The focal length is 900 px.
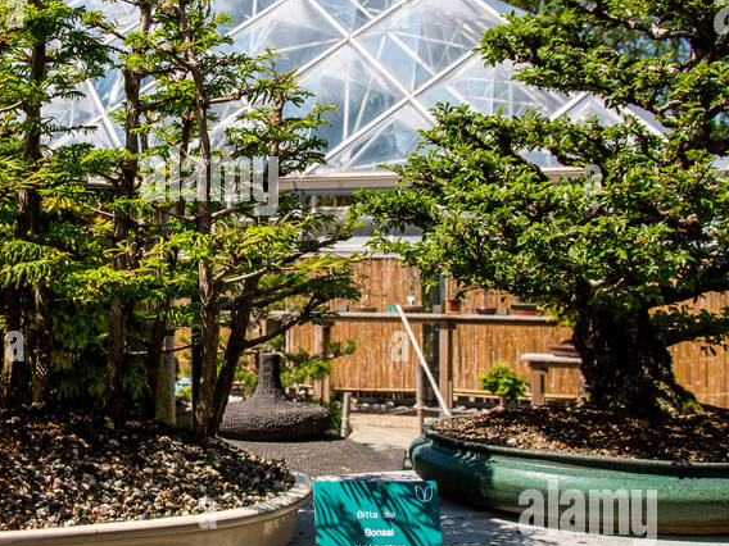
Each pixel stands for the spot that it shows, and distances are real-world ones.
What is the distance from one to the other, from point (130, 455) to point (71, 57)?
1600mm

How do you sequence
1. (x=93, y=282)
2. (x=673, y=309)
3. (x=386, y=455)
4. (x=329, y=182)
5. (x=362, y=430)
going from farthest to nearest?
(x=329, y=182) > (x=362, y=430) > (x=386, y=455) > (x=673, y=309) > (x=93, y=282)

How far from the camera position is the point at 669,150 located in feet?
14.3

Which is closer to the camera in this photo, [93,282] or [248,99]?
[93,282]

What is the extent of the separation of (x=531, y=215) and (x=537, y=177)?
0.25 meters

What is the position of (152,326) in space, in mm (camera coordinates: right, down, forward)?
(-946, 237, 3914)

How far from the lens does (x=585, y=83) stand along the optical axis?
177 inches

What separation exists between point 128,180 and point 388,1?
14640 millimetres

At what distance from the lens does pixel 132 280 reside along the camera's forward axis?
3.13 meters

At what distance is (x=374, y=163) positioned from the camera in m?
14.1

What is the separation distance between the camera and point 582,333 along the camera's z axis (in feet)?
15.4

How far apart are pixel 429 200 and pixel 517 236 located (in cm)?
48

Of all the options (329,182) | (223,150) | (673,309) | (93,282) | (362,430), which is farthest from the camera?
(329,182)

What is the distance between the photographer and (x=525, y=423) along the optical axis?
4.58m

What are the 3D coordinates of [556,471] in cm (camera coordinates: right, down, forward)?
(77, 82, 398)

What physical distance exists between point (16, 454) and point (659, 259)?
2648 millimetres

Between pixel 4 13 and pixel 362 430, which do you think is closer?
pixel 4 13

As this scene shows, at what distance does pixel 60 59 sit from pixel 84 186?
0.52 metres

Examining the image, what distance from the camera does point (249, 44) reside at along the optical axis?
16.5 m

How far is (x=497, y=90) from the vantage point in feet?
50.1

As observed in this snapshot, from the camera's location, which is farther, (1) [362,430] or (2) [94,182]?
(1) [362,430]

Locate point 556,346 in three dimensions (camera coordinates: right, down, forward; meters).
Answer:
(1.94, 0.76, 9.93)

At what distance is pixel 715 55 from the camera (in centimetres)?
481
